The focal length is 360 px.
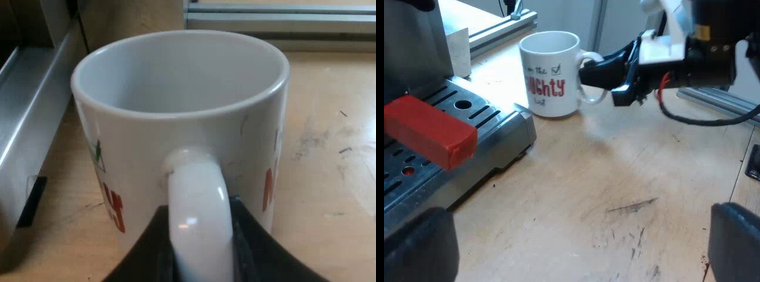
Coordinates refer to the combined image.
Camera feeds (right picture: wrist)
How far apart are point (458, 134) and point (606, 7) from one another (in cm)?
125.8

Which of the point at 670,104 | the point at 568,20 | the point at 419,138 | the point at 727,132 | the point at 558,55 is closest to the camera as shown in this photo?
the point at 419,138

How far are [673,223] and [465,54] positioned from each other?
0.383 m

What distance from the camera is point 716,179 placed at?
1.539ft

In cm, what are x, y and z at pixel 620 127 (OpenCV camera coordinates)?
(7.0, -1.9, 53.0)

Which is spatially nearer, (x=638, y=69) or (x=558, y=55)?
(x=638, y=69)

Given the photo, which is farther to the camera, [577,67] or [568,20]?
[568,20]

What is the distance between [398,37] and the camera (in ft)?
1.253

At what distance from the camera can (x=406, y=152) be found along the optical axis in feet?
1.170

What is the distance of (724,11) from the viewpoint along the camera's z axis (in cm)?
33.4

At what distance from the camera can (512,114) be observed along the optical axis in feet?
1.388

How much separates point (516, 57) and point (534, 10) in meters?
0.910

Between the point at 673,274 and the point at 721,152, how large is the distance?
0.741ft

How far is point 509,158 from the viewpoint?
1.377 ft

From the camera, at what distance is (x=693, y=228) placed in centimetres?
40.0

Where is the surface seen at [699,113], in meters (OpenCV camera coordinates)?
(0.205, -0.044, 0.587)

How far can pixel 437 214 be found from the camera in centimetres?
10.8

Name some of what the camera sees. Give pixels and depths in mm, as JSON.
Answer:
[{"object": "mug", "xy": [551, 73], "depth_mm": 469}, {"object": "espresso machine", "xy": [499, 133], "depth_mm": 399}, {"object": "desk", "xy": [620, 177], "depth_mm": 447}]
